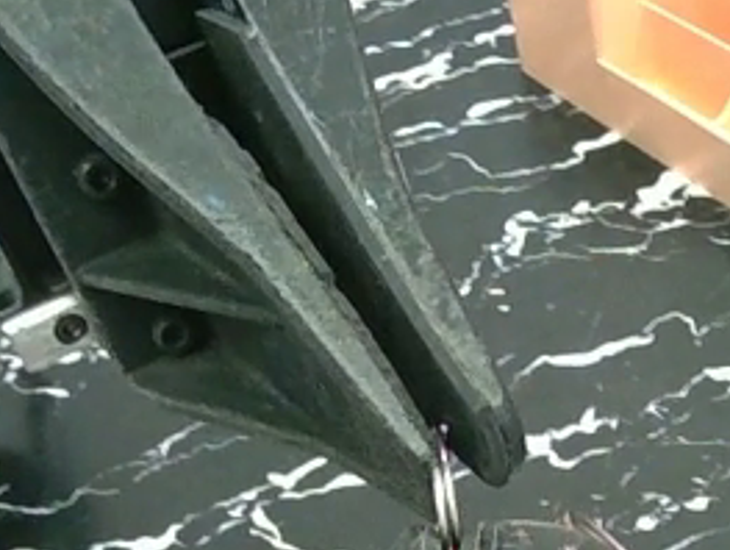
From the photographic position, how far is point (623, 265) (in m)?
0.517

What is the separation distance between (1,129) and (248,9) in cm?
4.4

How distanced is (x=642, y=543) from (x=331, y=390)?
0.294 meters

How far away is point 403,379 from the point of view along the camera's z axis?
15.6cm

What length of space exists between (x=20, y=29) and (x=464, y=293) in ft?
1.277

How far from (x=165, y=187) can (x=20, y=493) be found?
0.404m

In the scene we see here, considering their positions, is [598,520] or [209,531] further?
[209,531]

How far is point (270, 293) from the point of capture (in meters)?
0.150

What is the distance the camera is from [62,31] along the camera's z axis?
0.515 feet

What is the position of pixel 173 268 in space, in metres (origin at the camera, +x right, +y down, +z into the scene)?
(-0.030, -0.001, 0.179)

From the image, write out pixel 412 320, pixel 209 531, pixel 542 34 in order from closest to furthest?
pixel 412 320 < pixel 209 531 < pixel 542 34

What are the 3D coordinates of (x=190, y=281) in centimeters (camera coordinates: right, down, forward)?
(-2.6, 0.2, 17.4)

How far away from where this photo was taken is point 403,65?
0.681m

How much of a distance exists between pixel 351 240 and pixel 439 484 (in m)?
0.037

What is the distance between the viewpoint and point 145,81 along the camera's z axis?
6.18 inches

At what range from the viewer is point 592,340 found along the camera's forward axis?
1.606 feet

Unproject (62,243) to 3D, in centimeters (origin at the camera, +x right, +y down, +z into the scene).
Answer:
(-4.8, -0.4, 18.5)

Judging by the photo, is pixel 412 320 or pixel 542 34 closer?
pixel 412 320

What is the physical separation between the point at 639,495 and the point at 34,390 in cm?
30.9

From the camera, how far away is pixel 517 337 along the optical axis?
0.503 metres

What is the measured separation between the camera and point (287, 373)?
0.170 metres

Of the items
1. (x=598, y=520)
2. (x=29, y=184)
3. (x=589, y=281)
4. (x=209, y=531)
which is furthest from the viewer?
(x=589, y=281)

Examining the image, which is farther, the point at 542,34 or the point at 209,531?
the point at 542,34
